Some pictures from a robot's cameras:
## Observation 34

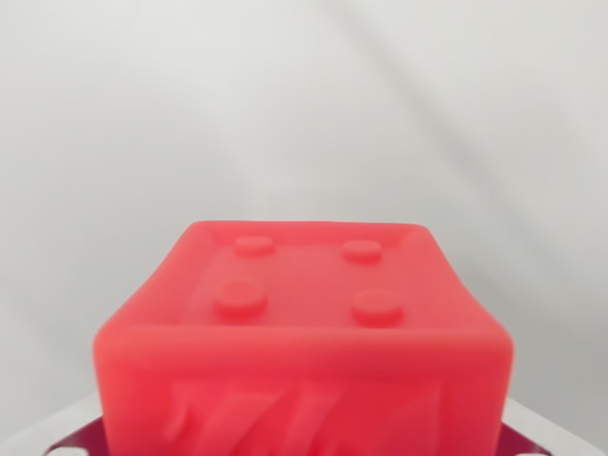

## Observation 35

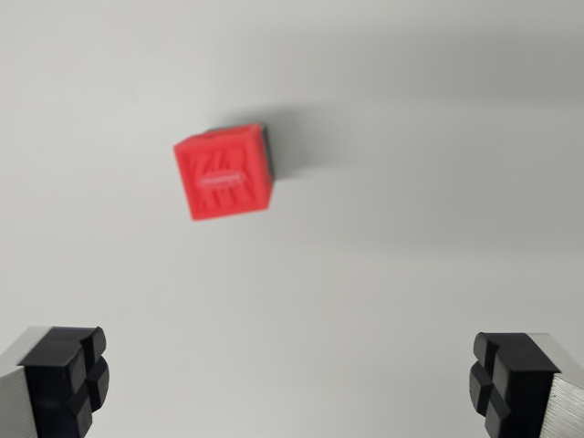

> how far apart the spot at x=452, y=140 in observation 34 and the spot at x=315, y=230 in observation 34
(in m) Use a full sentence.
The distance of the spot at x=452, y=140 in observation 34 from the spot at x=315, y=230 in observation 34 is about 0.10 m.
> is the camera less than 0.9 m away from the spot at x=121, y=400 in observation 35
Yep
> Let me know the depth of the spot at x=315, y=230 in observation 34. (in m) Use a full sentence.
The camera sees the spot at x=315, y=230 in observation 34 at a depth of 0.10 m.
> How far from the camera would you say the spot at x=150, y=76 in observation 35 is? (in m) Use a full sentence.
The range from the camera to the spot at x=150, y=76 in observation 35 is 0.39 m.
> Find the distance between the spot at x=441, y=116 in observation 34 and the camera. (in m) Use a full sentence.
The z-distance from the camera to the spot at x=441, y=116 in observation 34 is 0.17 m.
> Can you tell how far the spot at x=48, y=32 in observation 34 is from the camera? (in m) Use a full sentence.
Relative to the camera, the spot at x=48, y=32 in observation 34 sits at a depth of 0.17 m.
